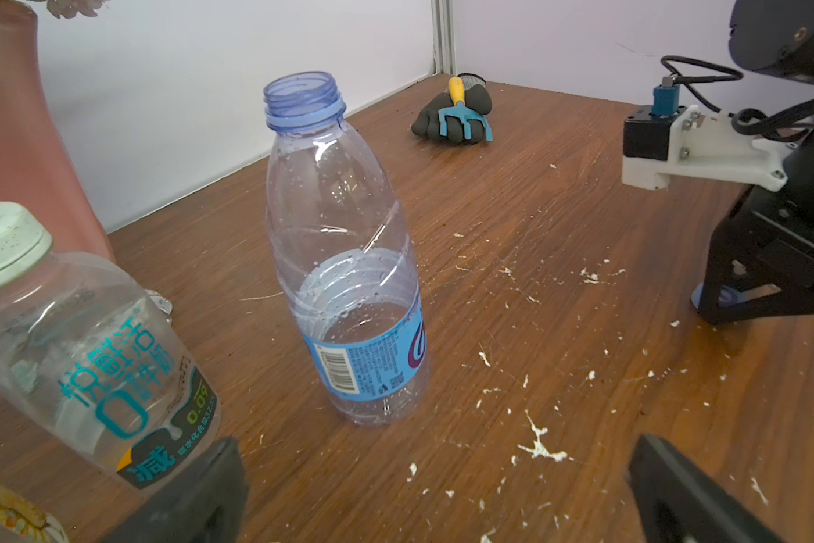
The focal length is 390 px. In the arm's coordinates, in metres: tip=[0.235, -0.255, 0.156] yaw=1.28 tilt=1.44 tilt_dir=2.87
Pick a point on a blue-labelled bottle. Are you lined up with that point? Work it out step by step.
Blue-labelled bottle: pixel (342, 248)
Going straight down, the gripper lands: below the picture
Offset right in the picture ≈ -0.040 m
Offset up in the picture ≈ 0.088 m
Picture right, in the arm's axes = (cos(yaw), sin(yaw)) = (cos(1.28), sin(1.28)) = (0.287, 0.958)
Picture up, in the arm's axes = (-sin(yaw), cos(yaw)) = (-0.958, 0.287)
Move = offset right × picture right + offset up × picture up = -0.040 × (0.287, 0.958) + 0.088 × (-0.958, 0.287) = (-0.096, -0.013) m
Goal = tip + move = (0.235, -0.255) + (-0.096, -0.013) = (0.139, -0.268) m
Length of the move = √((-0.096)² + (-0.013)²) = 0.097 m
Lined up (within 0.02 m)? 0.097 ≥ 0.02, so no
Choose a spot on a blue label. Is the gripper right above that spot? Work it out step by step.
Blue label: pixel (365, 370)
Going straight down, the gripper lands: below the picture
Offset right in the picture ≈ -0.043 m
Offset up in the picture ≈ 0.082 m
Picture right, in the arm's axes = (cos(yaw), sin(yaw)) = (cos(1.28), sin(1.28)) = (0.287, 0.958)
Picture up, in the arm's axes = (-sin(yaw), cos(yaw)) = (-0.958, 0.287)
Move = offset right × picture right + offset up × picture up = -0.043 × (0.287, 0.958) + 0.082 × (-0.958, 0.287) = (-0.091, -0.018) m
Goal = tip + move = (0.235, -0.255) + (-0.091, -0.018) = (0.144, -0.273) m
Length of the move = √((-0.091)² + (-0.018)²) = 0.093 m
Lined up (within 0.02 m)? 0.093 ≥ 0.02, so no
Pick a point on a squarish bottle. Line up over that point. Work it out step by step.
Squarish bottle: pixel (63, 331)
Going straight down, the gripper lands: below the picture
Offset right in the picture ≈ -0.167 m
Offset up in the picture ≈ 0.068 m
Picture right, in the arm's axes = (cos(yaw), sin(yaw)) = (cos(1.28), sin(1.28)) = (0.287, 0.958)
Picture up, in the arm's axes = (-sin(yaw), cos(yaw)) = (-0.958, 0.287)
Move = offset right × picture right + offset up × picture up = -0.167 × (0.287, 0.958) + 0.068 × (-0.958, 0.287) = (-0.113, -0.140) m
Goal = tip + move = (0.235, -0.255) + (-0.113, -0.140) = (0.122, -0.395) m
Length of the move = √((-0.113)² + (-0.140)²) = 0.180 m
Lined up before the move (within 0.02 m)? 0.180 ≥ 0.02, so no
